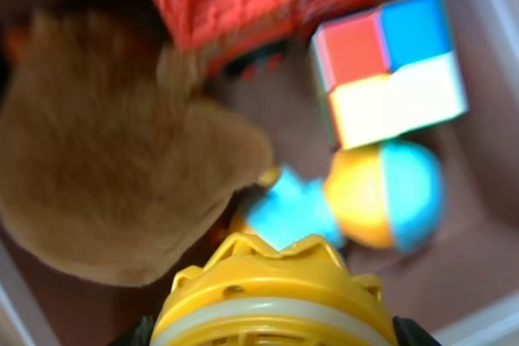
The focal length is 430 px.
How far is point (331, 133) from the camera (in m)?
0.20
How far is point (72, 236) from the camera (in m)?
0.14
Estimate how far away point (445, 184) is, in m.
0.23
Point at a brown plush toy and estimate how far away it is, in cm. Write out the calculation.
Position in the image: (122, 159)
Edge pixels: (17, 64), (196, 239)
Apparent size = √((196 - 17)² + (239 - 64)²) = 250 px
Physical size ≈ 9.0 cm
Depth = focal length · physical size / apparent size = 430 · 9.0 / 250 = 15.5 cm
